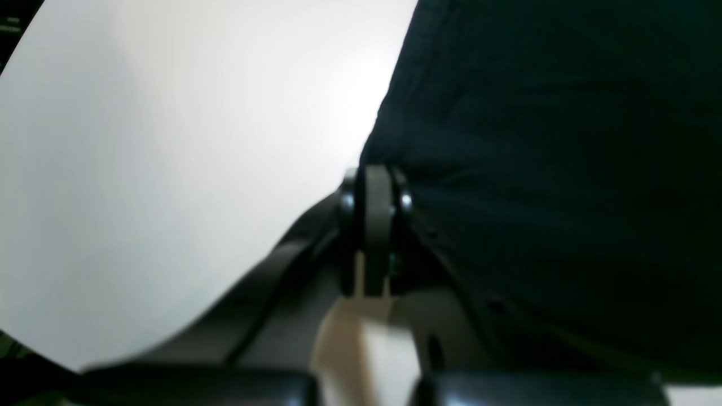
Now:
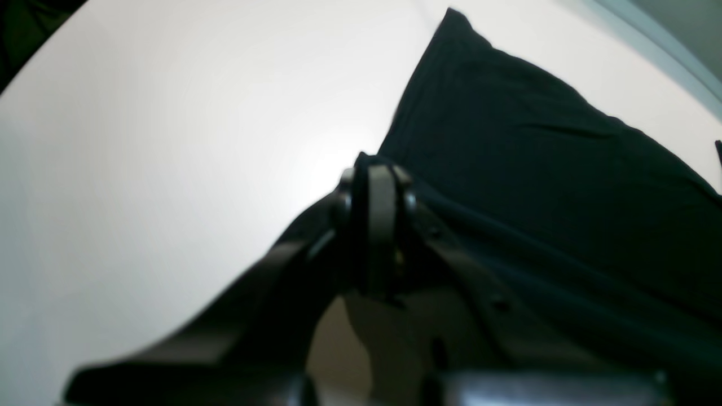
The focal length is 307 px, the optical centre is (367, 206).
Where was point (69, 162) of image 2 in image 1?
out of view
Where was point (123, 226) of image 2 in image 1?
[201, 17]
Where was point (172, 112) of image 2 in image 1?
out of view
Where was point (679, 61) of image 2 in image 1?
out of view
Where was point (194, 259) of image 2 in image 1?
[273, 35]
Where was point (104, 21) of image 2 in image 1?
out of view
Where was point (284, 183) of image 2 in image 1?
out of view
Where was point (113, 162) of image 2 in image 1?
out of view
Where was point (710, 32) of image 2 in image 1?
out of view
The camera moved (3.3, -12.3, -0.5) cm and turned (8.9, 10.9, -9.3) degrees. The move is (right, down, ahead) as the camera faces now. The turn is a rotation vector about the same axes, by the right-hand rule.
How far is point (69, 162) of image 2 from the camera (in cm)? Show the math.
In image 1: out of view, so can't triangulate
Depth ≈ 20.2 cm
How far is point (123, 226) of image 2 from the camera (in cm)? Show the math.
In image 1: (201, 17)
Lens distortion: small
Corrected for the turn = (201, 17) rotated by (-8.9, -10.9, 9.3) degrees = (168, 31)
Shift in y = 31 - 226 = -195 px
Pixels from centre = 31 - 206 = -175 px
Depth = (focal length · move down - pixels from centre · move ahead) / shift = (307 · (-12.3) - (-175) · (-0.5)) / (-195) = (-3776.1 - 87.5) / (-195) = -3863.6 / (-195) = 19.8 cm
